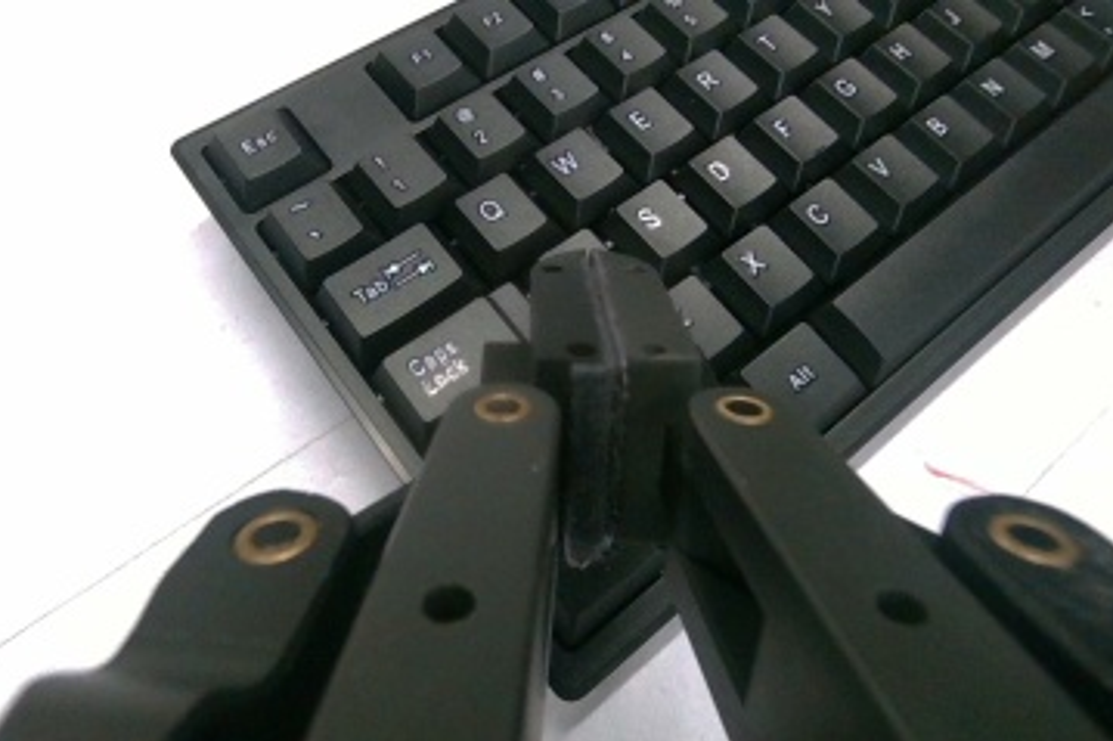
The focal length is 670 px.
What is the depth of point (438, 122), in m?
0.135
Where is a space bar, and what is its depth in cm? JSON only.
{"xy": [906, 299], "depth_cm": 12.5}
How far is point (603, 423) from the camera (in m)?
0.076
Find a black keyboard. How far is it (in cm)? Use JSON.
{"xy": [857, 162], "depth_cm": 13.5}
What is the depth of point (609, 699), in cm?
11.0
